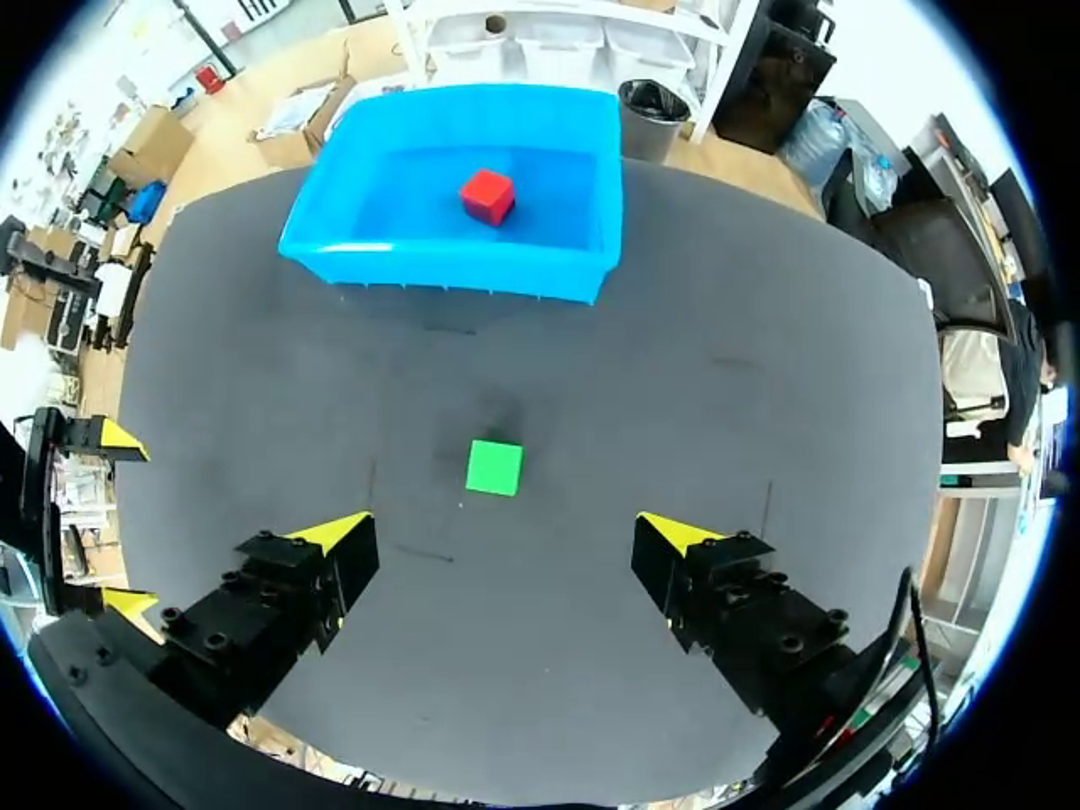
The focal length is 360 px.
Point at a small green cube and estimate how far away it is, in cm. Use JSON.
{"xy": [493, 463], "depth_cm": 20.4}
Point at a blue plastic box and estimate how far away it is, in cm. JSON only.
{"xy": [377, 218], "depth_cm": 26.3}
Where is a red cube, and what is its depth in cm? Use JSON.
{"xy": [490, 193], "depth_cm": 22.4}
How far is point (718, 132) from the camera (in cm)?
106.2
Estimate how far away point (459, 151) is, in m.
0.266
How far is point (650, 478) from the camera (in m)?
0.223
